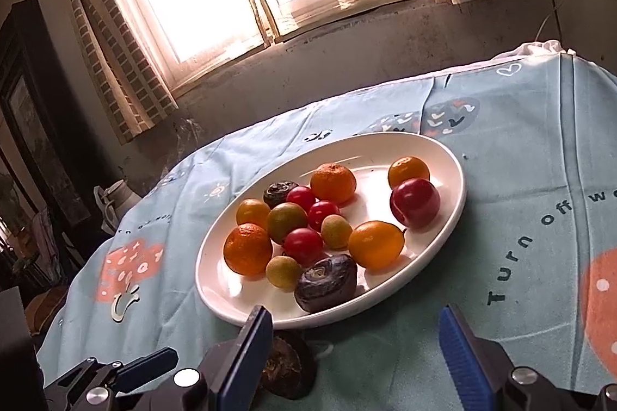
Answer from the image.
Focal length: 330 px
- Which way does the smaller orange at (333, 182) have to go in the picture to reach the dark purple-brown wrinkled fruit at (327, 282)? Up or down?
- Down
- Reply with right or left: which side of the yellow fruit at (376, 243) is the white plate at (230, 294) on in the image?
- Left
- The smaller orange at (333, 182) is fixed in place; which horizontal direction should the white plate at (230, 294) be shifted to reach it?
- Right
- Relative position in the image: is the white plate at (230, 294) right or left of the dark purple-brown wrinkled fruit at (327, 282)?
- Left
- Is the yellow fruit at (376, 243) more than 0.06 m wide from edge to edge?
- No
